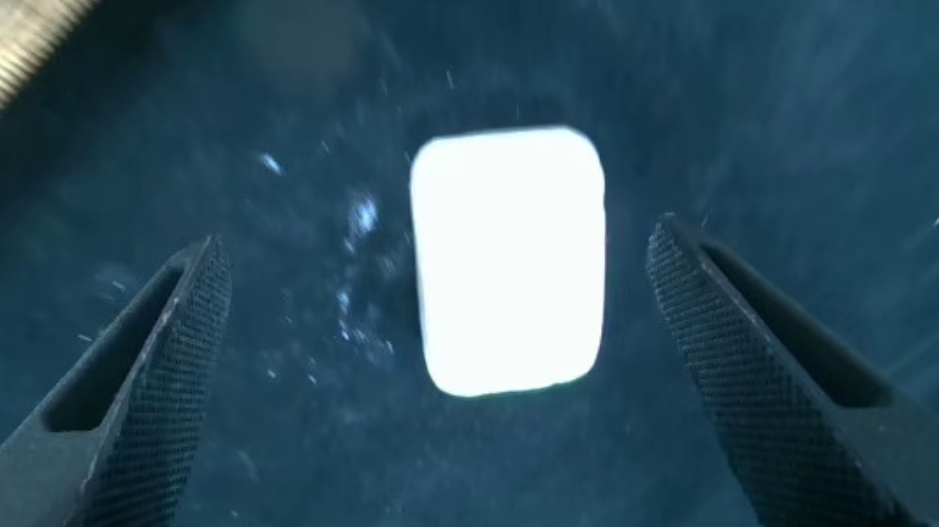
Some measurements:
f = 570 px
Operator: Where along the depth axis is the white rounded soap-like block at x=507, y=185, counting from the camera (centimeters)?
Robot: 17.2
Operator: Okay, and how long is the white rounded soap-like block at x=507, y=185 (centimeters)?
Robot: 8.8
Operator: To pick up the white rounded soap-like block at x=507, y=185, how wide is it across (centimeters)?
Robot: 6.0
